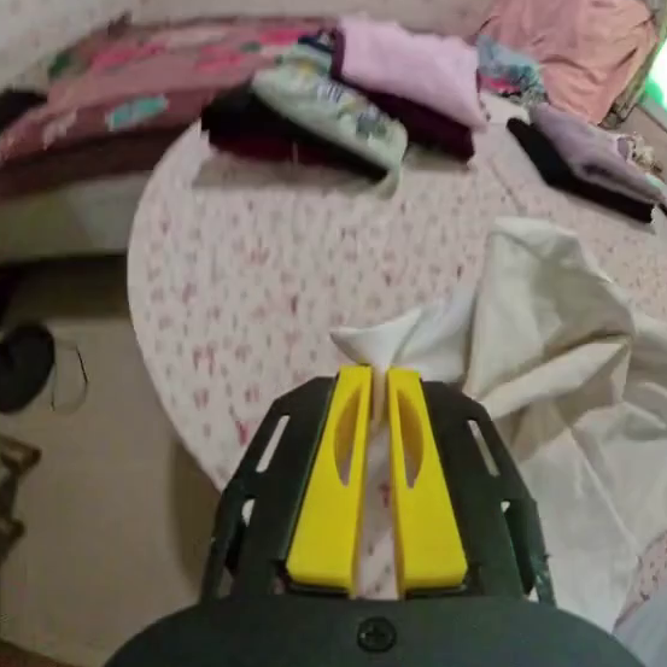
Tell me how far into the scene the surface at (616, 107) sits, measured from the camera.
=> 1.209 meters
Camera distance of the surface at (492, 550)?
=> 0.055 meters
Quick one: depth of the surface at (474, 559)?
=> 0.055 meters
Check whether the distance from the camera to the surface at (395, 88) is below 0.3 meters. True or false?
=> false
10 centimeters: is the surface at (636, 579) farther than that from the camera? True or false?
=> true
